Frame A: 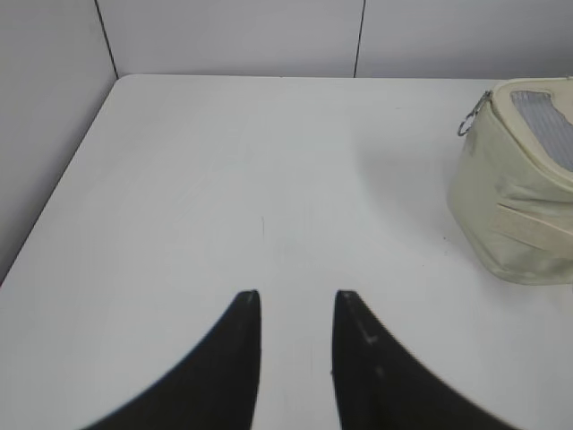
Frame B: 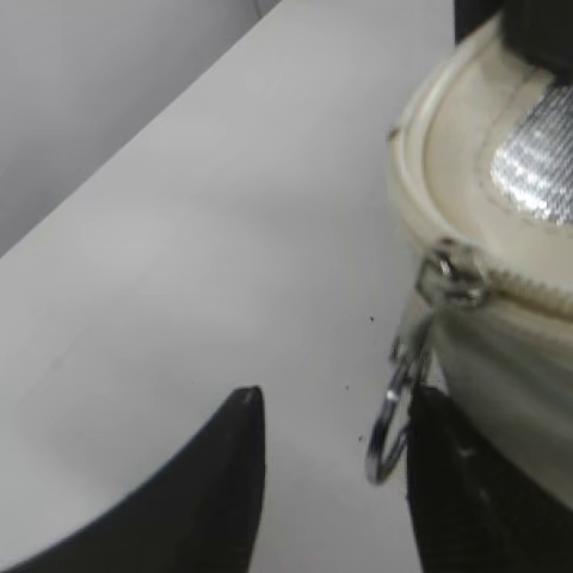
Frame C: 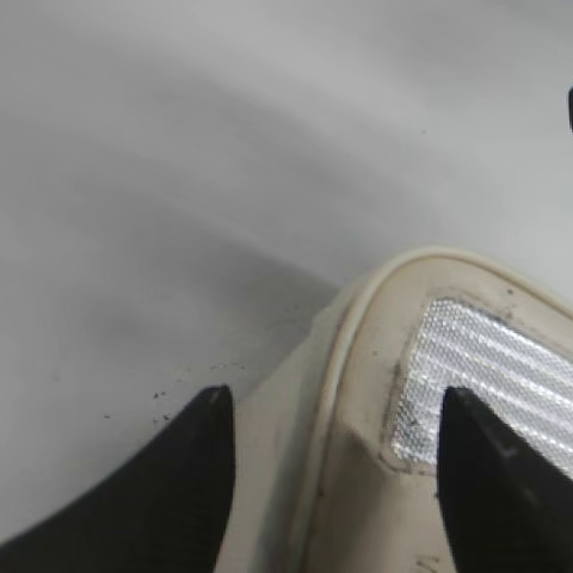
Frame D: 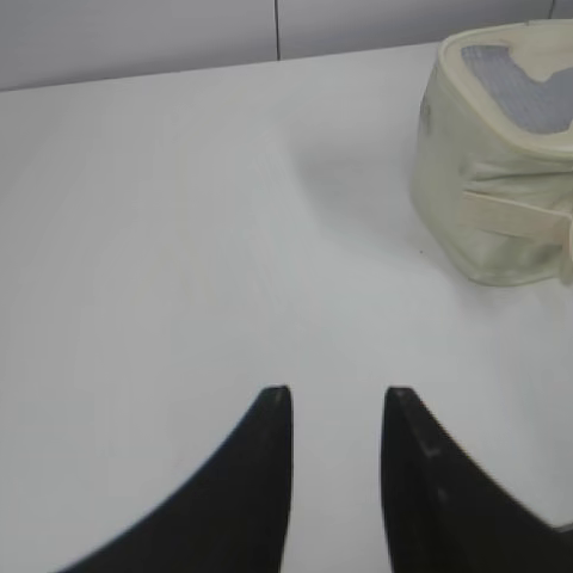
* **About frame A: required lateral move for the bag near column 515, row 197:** right
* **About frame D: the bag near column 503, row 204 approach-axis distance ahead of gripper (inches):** 11.2
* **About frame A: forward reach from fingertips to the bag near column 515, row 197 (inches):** 9.6
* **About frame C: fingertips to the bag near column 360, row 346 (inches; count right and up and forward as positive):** [0.2, 0.2, 1.2]
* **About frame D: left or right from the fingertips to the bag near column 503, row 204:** right
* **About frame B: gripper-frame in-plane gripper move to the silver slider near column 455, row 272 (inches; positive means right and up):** [0.7, 1.7]
